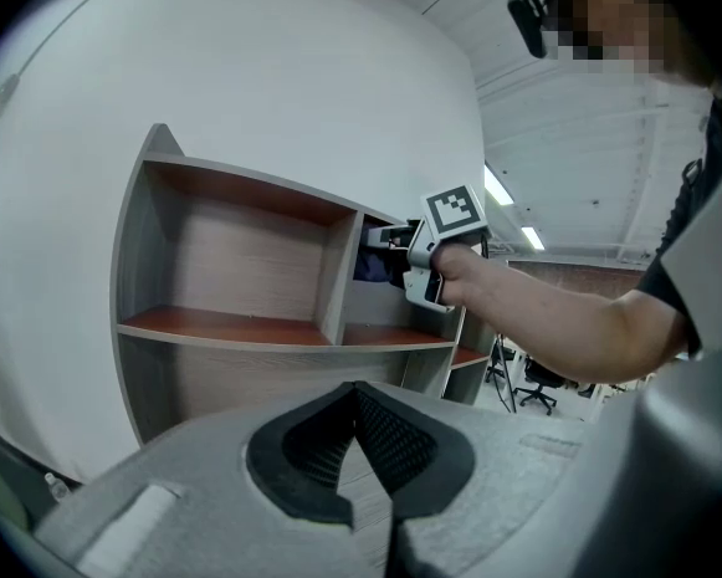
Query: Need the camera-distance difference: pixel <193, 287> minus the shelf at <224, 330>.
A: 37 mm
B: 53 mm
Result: A
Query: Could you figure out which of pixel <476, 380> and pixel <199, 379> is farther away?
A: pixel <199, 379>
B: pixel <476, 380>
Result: B
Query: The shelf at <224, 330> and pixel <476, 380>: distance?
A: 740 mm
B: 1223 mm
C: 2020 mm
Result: A
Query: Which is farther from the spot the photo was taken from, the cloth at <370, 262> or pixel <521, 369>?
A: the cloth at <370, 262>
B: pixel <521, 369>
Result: B
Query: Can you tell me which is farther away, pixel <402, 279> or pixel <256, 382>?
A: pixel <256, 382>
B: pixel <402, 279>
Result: A
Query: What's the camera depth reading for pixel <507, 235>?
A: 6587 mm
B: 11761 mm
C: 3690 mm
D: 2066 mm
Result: C
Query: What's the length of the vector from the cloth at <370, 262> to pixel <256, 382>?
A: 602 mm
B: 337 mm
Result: B
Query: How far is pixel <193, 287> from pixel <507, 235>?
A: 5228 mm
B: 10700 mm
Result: A
